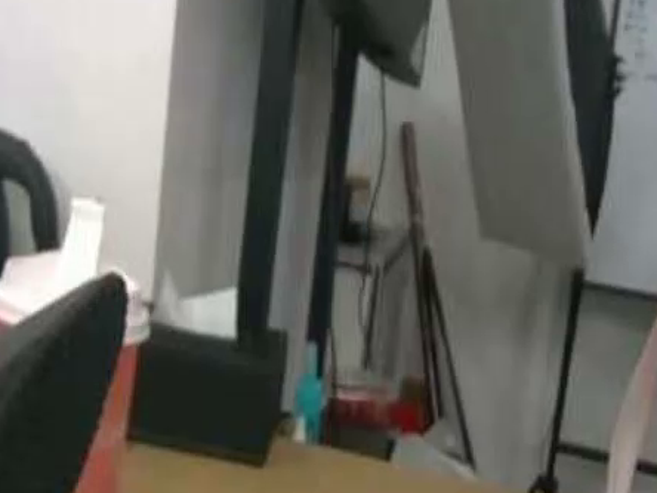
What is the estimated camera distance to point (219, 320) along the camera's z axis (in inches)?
32.87

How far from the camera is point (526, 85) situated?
1.74 meters

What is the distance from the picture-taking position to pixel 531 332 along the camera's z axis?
2965 millimetres

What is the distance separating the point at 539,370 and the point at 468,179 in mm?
674

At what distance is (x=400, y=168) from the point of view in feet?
9.73

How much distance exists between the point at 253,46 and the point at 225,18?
0.419ft

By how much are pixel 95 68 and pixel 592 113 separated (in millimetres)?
1274

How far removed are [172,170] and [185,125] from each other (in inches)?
1.98

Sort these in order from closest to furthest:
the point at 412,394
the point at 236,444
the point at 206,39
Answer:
the point at 236,444 < the point at 206,39 < the point at 412,394

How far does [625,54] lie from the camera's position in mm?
2513

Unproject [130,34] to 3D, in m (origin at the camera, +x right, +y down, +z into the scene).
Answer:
(-0.234, -0.189, 0.879)

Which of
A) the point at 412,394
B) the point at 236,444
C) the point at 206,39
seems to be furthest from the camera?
the point at 412,394

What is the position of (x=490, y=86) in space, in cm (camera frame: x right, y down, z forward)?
(42.7, -31.3, 187.6)

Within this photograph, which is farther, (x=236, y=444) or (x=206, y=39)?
(x=206, y=39)

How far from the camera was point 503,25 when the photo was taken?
5.772 feet

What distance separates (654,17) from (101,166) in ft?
7.15

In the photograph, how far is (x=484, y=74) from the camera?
1886 millimetres

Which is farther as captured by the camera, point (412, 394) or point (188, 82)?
point (412, 394)

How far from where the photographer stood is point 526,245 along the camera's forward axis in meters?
1.92

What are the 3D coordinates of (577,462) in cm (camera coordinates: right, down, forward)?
(104.5, 67.7, 291.4)

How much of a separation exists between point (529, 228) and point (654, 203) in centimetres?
95.1

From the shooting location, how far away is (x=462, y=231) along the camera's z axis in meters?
3.00
